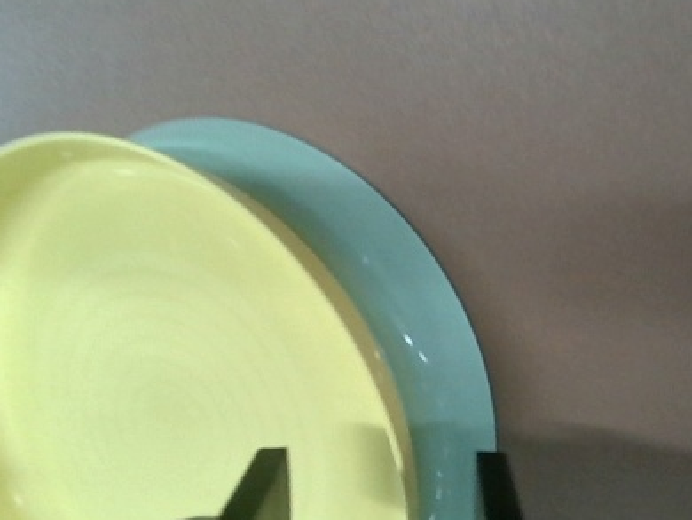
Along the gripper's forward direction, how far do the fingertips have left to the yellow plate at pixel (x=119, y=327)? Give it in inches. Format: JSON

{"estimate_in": 1.6}

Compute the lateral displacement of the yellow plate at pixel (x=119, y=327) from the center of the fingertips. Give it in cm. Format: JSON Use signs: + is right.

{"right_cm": -7.9}

